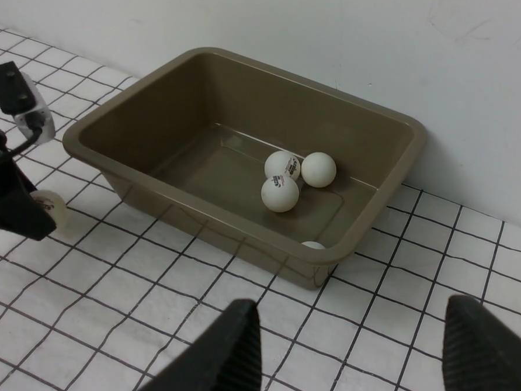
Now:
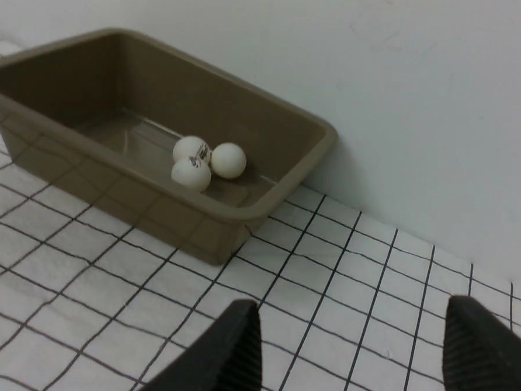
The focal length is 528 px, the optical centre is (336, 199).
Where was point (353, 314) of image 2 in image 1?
hidden
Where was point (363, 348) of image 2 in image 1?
hidden
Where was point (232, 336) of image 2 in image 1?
on the gripper
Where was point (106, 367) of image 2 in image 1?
out of view
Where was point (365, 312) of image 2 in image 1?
hidden
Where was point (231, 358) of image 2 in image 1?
on the gripper
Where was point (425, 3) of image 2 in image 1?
out of view
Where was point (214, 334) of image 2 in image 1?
on the gripper
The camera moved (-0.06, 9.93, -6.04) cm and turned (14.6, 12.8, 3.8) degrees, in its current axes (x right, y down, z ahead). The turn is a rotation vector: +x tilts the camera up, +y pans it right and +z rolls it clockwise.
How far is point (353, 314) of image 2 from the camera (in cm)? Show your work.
Match in image 1: hidden, so can't triangulate
Estimated depth ≈ 50.0 cm
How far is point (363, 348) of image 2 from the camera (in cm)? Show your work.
Match in image 1: hidden, so can't triangulate
Estimated depth ≈ 46.9 cm
